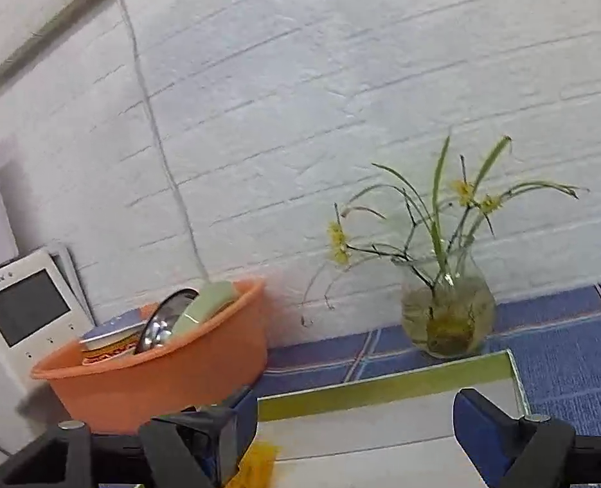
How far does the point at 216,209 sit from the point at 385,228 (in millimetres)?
259

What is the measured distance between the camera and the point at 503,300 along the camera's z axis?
580mm

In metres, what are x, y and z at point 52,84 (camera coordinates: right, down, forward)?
(-0.462, -0.296, 0.764)

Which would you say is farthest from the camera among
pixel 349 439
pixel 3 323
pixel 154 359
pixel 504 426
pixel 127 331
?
pixel 3 323

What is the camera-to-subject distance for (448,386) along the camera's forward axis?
339 millimetres

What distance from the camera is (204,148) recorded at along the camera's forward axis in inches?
26.94

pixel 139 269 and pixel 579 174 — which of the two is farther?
pixel 139 269

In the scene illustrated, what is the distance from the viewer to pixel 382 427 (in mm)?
361

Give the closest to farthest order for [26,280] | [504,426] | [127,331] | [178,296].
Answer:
[504,426], [178,296], [127,331], [26,280]

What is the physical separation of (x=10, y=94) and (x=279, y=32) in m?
0.599

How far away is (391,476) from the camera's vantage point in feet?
1.080

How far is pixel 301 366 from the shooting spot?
0.618m

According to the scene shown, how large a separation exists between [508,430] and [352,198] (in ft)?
1.637

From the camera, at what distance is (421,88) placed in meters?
0.556

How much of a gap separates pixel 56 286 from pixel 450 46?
29.99 inches

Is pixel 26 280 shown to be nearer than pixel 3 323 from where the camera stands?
No

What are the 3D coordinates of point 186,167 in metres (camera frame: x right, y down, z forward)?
(-0.173, -0.115, 0.703)

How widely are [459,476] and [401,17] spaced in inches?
20.18

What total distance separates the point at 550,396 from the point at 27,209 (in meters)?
0.946

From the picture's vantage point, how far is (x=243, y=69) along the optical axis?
633 mm

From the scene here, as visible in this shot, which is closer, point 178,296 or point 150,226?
point 178,296

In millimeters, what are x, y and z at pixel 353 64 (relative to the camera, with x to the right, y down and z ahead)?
(63, -229, 578)

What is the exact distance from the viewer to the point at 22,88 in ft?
2.604
